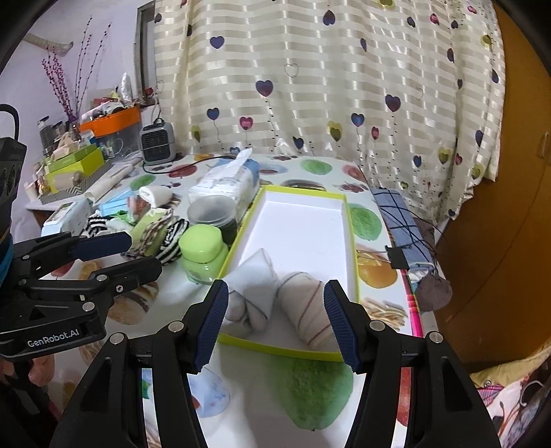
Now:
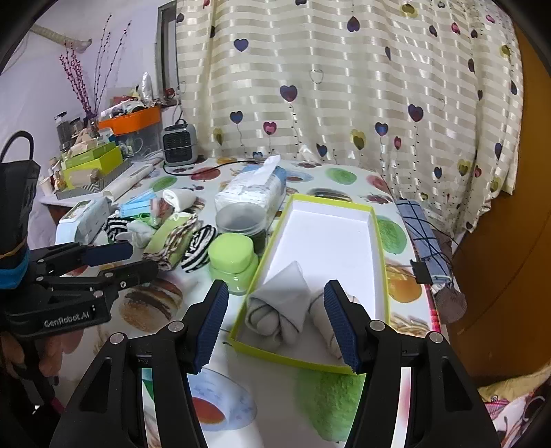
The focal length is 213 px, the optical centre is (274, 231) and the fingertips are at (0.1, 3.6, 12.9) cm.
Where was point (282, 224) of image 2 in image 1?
[254, 214]
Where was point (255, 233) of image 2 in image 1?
[225, 224]
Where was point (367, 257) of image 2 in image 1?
[339, 244]
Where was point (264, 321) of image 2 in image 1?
[231, 308]
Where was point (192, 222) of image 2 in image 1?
[167, 217]
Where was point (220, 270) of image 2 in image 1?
[191, 260]
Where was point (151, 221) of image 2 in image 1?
[128, 218]
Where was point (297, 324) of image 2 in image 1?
[264, 310]
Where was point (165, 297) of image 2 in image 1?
[143, 290]
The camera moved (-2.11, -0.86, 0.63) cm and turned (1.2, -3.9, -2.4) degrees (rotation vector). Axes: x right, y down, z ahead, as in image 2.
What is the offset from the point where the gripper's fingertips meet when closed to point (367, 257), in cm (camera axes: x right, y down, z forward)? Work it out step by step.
Same point in image 1: (339, 244)
Lens distortion: too large to triangulate
Depth by eye ≈ 29.4 cm
Right of the camera ≈ 14.0 cm
Down from the camera ≈ 4.0 cm
Offset = (right, down, depth) - fingertips = (14.0, 4.0, 29.4) - (0.1, 3.6, 12.9) = (13.9, 0.4, 16.5) cm
Would closing now pinch that exact spot? no
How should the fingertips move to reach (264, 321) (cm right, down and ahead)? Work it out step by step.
Same point in image 1: (231, 308)
Lens distortion: too large to triangulate
Depth by eye ≈ 17.7 cm
Right of the camera ≈ -0.8 cm
Down from the camera ≈ 8.1 cm
Offset = (right, down, depth) - fingertips = (-0.8, 8.1, 17.7) - (0.1, 3.6, 12.9) = (-0.9, 4.5, 4.8) cm
Would closing now pinch that exact spot? no
